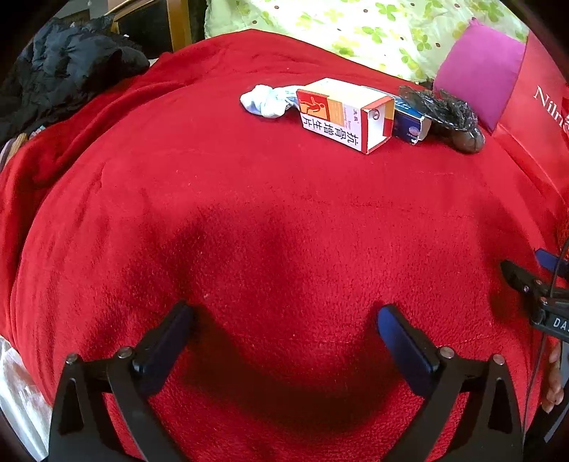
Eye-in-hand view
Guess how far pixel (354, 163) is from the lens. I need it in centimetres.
Approximately 16.0 centimetres
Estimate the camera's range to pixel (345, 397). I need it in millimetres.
Approximately 77 millimetres
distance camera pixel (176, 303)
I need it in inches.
Approximately 3.7 inches
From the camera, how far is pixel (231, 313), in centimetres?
Approximately 9.9 centimetres
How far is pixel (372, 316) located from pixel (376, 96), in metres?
Approximately 0.172 metres
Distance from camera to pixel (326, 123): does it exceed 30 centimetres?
No
